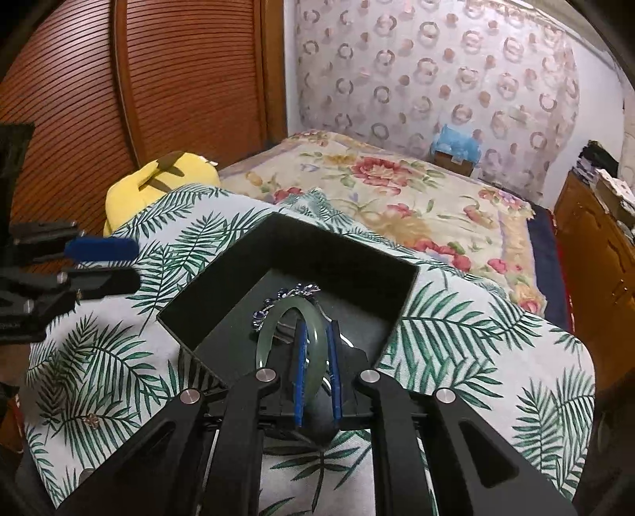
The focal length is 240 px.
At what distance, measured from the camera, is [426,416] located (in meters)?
0.064

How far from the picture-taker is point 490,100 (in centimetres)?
108.5

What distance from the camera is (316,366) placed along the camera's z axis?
0.382 feet

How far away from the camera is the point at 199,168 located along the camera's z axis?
601mm

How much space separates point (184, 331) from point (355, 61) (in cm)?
208.2

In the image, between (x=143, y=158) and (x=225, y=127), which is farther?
(x=225, y=127)

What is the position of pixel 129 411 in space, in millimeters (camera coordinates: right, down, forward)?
(-153, 118, 130)

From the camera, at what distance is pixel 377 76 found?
1.395 m

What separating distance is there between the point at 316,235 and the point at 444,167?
166.8cm

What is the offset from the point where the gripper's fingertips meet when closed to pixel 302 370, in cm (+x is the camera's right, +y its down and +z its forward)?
(-0.6, 0.2, -4.3)

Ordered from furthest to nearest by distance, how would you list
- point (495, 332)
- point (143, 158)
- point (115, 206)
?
point (143, 158) → point (115, 206) → point (495, 332)

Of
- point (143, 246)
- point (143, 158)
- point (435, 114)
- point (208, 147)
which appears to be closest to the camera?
point (143, 246)

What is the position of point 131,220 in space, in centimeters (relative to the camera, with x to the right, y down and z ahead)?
(-30.4, -7.9, 31.4)

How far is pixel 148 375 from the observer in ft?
0.509

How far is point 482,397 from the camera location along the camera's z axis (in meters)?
0.136

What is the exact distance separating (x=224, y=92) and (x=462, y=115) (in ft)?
5.209

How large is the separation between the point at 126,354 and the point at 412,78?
2.048m

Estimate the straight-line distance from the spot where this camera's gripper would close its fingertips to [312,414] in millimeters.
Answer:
59

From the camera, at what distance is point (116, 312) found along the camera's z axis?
0.643 feet

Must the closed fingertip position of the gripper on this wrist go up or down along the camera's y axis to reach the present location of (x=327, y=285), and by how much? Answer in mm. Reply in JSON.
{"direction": "up", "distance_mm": 22}

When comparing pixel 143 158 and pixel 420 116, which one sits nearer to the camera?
pixel 143 158

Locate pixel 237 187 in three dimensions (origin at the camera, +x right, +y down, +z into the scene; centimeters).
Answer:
(-27.5, -28.1, 79.3)

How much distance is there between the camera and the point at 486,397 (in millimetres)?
135

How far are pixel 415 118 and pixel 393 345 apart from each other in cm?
191.7

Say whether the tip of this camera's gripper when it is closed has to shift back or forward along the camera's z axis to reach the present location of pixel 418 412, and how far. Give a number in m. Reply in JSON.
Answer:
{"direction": "back", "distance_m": 0.064}

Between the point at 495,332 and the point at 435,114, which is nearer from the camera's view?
the point at 495,332

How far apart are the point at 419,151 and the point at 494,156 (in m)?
0.623
